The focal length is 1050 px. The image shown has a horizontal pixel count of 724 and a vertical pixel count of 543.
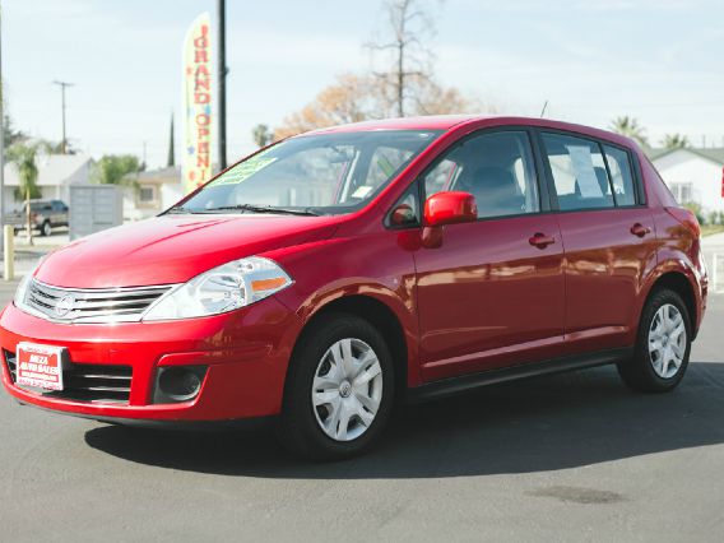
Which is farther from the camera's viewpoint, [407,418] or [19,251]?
[19,251]

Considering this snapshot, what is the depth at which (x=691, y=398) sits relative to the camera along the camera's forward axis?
23.3ft

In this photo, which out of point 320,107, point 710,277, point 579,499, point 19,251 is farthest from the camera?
point 320,107

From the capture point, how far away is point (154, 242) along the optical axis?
5.10 m

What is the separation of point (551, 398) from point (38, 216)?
156ft

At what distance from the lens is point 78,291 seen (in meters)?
4.88

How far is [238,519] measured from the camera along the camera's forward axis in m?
4.20

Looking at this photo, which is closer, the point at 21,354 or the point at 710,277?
the point at 21,354

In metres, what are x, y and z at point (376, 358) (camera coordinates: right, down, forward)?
(0.07, 0.43, 5.21)

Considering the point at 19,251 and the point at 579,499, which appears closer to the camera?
the point at 579,499

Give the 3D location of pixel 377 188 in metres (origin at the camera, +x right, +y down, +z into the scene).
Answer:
(0.08, -0.44, 5.50)

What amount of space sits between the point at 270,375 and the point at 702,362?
17.1 ft

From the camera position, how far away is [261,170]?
6.27m

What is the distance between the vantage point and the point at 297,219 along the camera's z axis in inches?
207

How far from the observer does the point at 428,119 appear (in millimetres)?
6256

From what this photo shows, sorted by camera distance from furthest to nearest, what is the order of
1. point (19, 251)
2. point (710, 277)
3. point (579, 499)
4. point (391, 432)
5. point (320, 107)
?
point (320, 107) > point (19, 251) > point (710, 277) > point (391, 432) > point (579, 499)

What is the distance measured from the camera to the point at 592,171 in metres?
6.87

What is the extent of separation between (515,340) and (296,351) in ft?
5.22

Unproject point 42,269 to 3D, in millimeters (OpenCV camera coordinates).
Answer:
(-1612, -10, 5297)

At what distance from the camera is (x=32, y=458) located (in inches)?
207

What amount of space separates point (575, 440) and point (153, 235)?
2.51 metres

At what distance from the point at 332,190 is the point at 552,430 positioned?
6.09ft

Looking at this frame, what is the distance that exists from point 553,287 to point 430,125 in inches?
47.1
